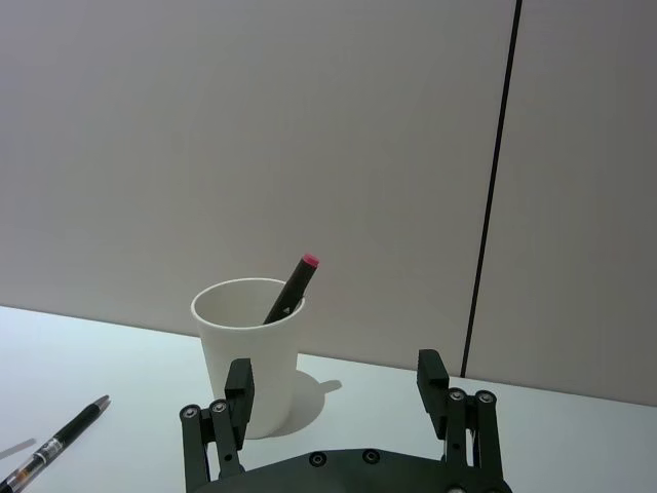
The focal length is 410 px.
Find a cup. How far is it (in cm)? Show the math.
Location: (229, 310)
Edges: (240, 278), (280, 425)
Span in the image = sqrt((280 - 240)^2 + (425 - 278)^2) = 152 px
Actual span: about 12.9 cm
Depth = focal length * actual span / span in the image = 410 * 12.9 / 152 = 34.8 cm
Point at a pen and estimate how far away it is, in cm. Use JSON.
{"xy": [63, 439], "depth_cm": 32.3}
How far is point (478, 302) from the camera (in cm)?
38.0
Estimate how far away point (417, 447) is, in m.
0.333
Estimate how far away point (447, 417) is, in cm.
13.5
